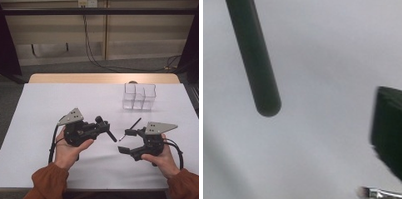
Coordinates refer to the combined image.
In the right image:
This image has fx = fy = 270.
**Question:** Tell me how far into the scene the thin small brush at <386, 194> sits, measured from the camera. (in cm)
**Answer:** 17.4 cm

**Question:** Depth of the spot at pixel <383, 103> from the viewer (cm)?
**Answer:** 9.3 cm

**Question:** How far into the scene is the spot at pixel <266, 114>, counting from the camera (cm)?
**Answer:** 12.2 cm

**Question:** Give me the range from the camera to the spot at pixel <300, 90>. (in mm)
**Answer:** 253 mm

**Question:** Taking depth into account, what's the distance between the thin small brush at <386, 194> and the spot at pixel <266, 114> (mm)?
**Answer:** 96 mm

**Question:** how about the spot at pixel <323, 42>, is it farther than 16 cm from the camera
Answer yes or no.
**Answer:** yes

